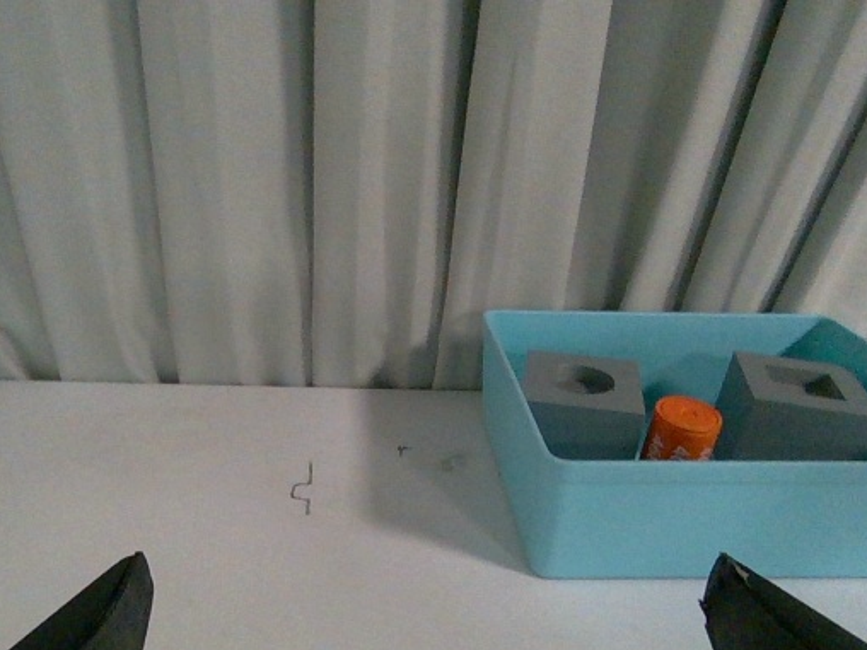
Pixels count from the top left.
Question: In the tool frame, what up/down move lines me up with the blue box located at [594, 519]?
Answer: You'd move 19.8 cm down.

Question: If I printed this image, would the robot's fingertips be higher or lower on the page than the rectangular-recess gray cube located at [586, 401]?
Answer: The robot's fingertips are lower in the image.

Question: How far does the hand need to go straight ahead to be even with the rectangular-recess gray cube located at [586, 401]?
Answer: Estimated 36.0 cm.

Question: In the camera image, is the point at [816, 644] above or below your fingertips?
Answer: In the camera image, the point at [816, 644] is below the fingertips.

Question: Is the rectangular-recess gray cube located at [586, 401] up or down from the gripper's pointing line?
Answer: Go down.

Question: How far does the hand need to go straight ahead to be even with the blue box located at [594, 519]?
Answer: Estimated 26.0 cm.

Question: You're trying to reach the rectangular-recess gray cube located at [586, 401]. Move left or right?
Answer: Easy: right.

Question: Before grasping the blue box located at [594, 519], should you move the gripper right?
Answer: Yes.

